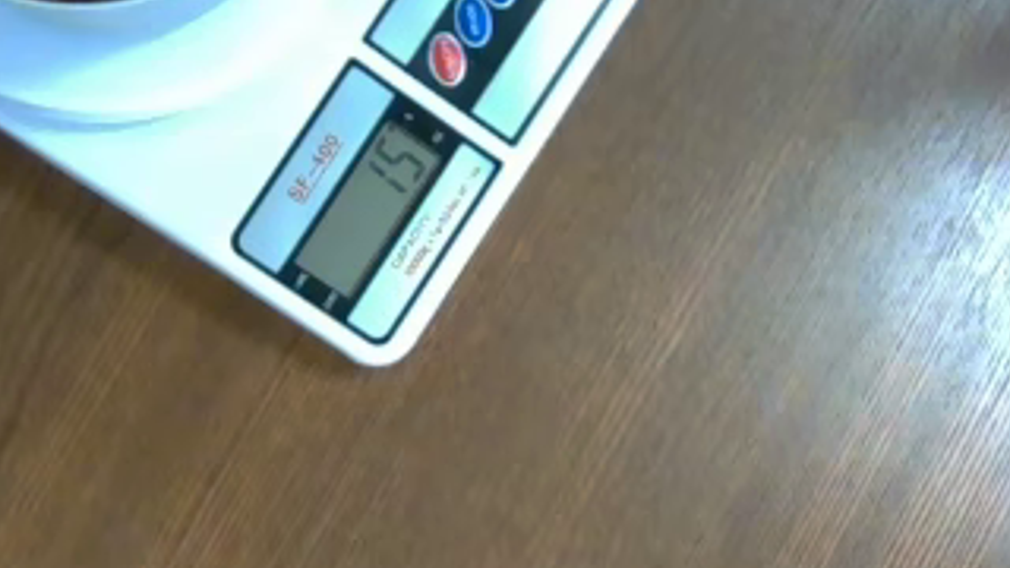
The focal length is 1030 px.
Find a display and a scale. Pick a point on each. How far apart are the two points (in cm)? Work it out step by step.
Display: pixel (399, 162), depth ≈ 30.8 cm
Scale: pixel (314, 127), depth ≈ 30.4 cm
Difference across the image ≈ 2.7 cm
Depth difference = 30.8 − 30.4 = 0.4 cm
Total distance = √(difference across the image² + depth difference²) = √(2.7² + 0.4²) = 2.7 cm
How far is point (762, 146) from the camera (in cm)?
32.9
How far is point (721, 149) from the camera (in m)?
0.33
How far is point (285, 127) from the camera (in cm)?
30.3
